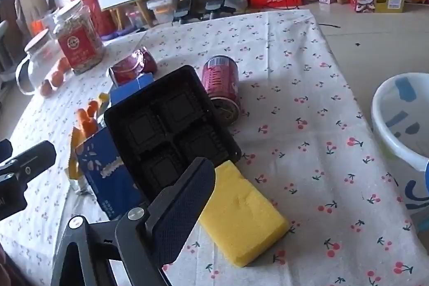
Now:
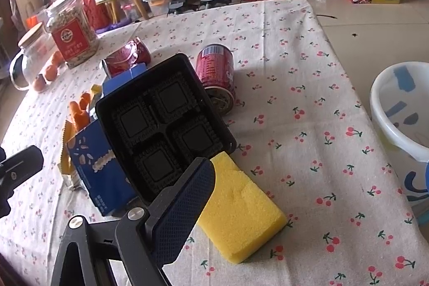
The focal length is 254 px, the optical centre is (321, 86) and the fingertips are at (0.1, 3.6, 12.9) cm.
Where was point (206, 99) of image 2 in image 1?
[212, 109]
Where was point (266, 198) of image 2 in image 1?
[270, 205]
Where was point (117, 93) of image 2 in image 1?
[126, 102]
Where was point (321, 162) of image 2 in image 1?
[323, 171]
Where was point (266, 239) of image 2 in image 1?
[269, 244]
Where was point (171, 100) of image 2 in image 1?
[179, 110]
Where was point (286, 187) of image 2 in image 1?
[289, 195]
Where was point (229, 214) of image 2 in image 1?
[234, 219]
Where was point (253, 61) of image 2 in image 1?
[258, 72]
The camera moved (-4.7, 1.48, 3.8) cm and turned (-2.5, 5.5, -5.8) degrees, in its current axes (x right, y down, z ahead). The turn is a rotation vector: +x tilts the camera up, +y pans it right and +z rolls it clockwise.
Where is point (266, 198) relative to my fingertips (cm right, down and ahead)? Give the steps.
Same point in image 1: (270, 205)
Lens distortion: too large to triangulate
Depth: about 18.6 cm
Right of the camera: about -4.4 cm
Down from the camera: about 8.9 cm
Offset = (right, down, depth) - fingertips = (-4.4, 8.9, 18.6) - (0.1, 3.6, 12.9) = (-4.5, 5.3, 5.7) cm
Between the fingers? no
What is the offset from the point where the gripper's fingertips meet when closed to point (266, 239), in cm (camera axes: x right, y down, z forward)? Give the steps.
Same point in image 1: (269, 244)
Lens distortion: too large to triangulate
Depth: about 16.7 cm
Right of the camera: about -4.2 cm
Down from the camera: about 11.7 cm
Offset = (right, down, depth) - fingertips = (-4.2, 11.7, 16.7) - (0.1, 3.6, 12.9) = (-4.3, 8.1, 3.8) cm
Between the fingers? no
